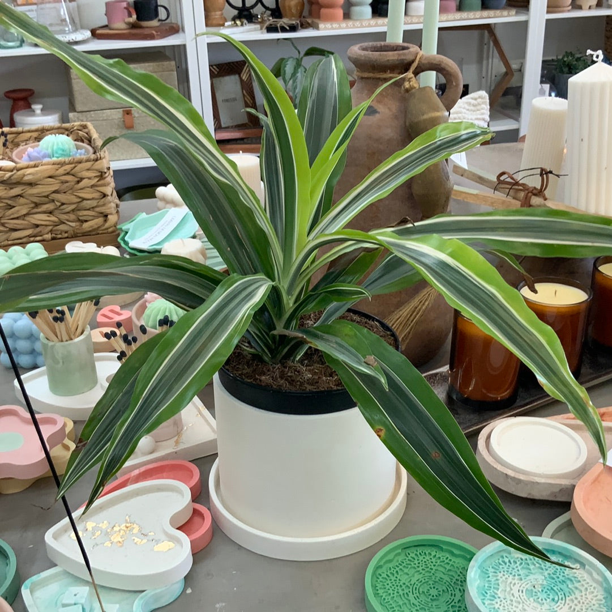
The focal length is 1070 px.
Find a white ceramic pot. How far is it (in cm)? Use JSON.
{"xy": [302, 470], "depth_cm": 90.7}
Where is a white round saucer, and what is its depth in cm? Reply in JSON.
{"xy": [309, 543], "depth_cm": 93.6}
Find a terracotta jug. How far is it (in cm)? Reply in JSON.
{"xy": [413, 194], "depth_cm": 111.0}
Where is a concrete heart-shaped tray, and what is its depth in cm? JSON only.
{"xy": [129, 538], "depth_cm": 94.1}
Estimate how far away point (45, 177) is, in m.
1.414
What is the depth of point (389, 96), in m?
1.108
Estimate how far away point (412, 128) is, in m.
1.095
